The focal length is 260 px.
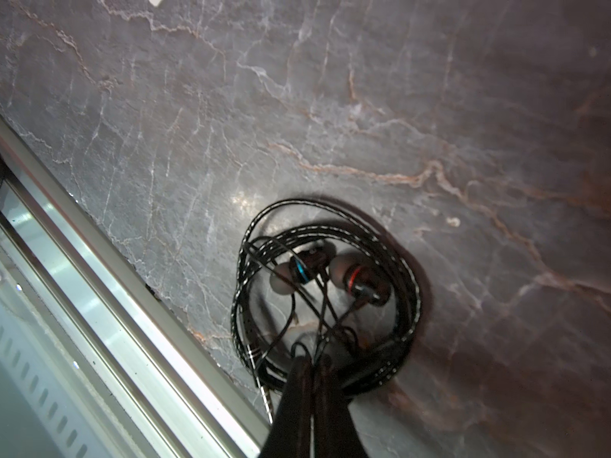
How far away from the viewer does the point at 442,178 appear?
0.292ft

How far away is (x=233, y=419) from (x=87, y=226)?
0.130 meters

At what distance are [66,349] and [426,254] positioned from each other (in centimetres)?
21.5

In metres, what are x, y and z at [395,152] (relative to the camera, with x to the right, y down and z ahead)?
(0.033, -0.026, 0.093)

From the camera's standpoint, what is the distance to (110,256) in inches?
5.82

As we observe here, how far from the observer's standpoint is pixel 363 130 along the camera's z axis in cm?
9.5

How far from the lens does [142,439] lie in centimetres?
15.2

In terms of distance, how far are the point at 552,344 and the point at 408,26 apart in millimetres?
111

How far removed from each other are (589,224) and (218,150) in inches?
5.35

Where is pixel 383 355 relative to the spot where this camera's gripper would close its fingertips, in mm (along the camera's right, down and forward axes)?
(29, -3, 4)

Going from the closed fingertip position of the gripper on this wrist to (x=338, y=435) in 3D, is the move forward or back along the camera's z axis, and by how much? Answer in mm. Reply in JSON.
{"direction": "back", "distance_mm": 34}

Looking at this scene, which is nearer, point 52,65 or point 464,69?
point 464,69

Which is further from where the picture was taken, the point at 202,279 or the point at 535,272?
the point at 202,279

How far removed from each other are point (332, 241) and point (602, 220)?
3.30 inches

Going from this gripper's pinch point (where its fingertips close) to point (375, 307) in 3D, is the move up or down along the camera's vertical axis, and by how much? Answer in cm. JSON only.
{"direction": "up", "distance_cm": 2.1}

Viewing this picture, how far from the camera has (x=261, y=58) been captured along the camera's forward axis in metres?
0.105

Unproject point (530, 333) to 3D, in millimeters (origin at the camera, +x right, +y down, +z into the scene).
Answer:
(75, 32, 86)

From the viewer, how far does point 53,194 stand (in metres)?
0.158

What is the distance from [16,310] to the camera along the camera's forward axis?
0.579ft

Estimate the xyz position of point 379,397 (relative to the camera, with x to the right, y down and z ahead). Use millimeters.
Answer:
(30, 63, 105)

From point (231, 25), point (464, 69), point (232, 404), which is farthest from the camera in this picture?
point (232, 404)

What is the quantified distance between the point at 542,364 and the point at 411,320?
4.2 centimetres

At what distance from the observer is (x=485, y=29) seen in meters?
0.080

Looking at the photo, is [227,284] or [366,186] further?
[227,284]

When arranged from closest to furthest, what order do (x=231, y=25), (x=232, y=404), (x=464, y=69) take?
(x=464, y=69), (x=231, y=25), (x=232, y=404)

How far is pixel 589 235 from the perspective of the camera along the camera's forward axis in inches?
3.07

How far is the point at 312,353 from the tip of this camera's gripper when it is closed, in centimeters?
1.0
